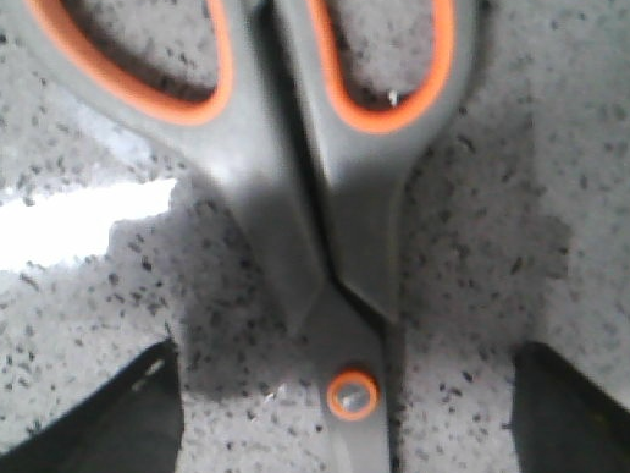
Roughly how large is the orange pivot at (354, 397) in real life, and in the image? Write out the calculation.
Physical size ~ 1.1 cm
Edges: (334, 377), (371, 413)
Size in the image = sqrt((371 - 334)**2 + (413 - 377)**2) = 52 px
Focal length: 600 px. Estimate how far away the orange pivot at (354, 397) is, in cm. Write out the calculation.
Depth = focal length * physical size / size in the image = 600 * 1.1 / 52 = 12.7 cm
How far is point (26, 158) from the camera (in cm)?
11.8
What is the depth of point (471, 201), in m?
0.12
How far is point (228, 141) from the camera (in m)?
0.11
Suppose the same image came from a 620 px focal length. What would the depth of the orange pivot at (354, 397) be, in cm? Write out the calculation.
Depth = focal length * physical size / size in the image = 620 * 1.1 / 52 = 13.1 cm
